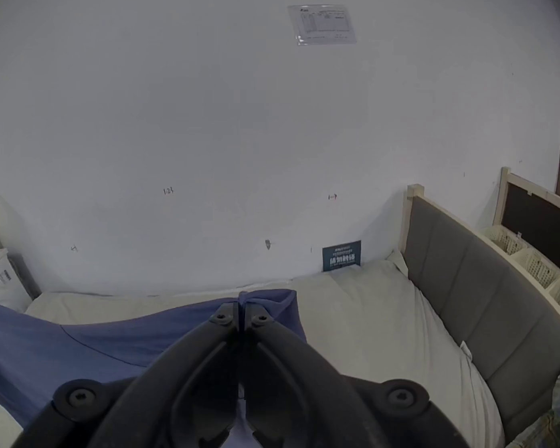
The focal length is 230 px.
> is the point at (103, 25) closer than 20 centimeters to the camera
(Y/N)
N
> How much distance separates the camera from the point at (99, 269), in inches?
34.7 inches
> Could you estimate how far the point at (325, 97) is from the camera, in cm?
69.6 centimeters
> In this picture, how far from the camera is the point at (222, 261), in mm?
916 millimeters
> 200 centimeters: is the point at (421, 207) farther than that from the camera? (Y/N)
N
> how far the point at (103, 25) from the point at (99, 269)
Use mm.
1125 millimeters
